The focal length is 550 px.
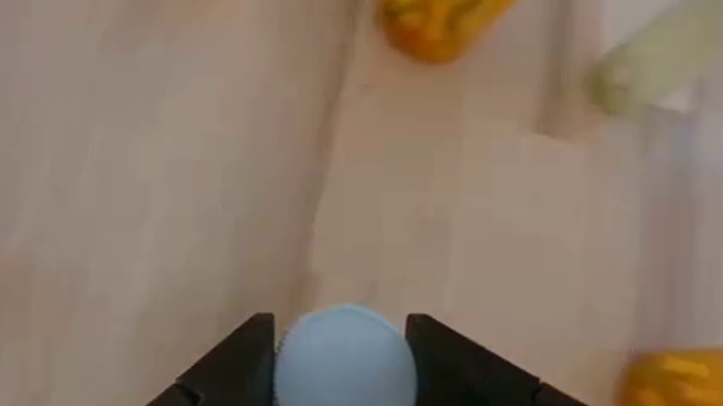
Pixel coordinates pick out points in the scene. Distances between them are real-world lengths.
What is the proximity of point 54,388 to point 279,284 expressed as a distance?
6.9cm

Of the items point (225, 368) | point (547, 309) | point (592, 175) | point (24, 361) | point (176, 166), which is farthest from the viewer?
point (592, 175)

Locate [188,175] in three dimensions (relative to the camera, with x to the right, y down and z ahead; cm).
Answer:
(-5.3, -0.9, 16.3)

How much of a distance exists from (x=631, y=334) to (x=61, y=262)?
0.607 feet

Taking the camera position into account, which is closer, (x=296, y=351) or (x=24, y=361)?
(x=296, y=351)

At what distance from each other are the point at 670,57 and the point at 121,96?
17.3 cm

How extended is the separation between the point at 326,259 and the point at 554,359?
82 millimetres

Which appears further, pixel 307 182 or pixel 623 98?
pixel 623 98

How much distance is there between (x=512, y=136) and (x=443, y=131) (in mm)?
26

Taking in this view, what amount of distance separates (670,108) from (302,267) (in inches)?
6.21

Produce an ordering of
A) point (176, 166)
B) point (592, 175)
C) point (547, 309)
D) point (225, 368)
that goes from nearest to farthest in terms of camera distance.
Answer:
point (225, 368) → point (176, 166) → point (547, 309) → point (592, 175)

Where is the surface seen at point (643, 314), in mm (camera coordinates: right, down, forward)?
(96, 39, 196)

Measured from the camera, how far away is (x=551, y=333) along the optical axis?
0.604ft

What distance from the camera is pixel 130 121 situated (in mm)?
162

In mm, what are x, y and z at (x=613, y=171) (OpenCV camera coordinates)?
(90, -11, 209)

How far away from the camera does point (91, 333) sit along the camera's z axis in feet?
0.467

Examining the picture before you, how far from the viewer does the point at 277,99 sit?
0.587 feet

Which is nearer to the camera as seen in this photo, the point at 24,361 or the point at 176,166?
the point at 24,361

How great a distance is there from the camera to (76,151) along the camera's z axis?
0.155 metres

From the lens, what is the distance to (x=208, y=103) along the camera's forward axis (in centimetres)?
17.1

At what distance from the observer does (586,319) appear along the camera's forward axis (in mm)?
189

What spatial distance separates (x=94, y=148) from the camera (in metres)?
0.157

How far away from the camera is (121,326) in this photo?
0.145 metres
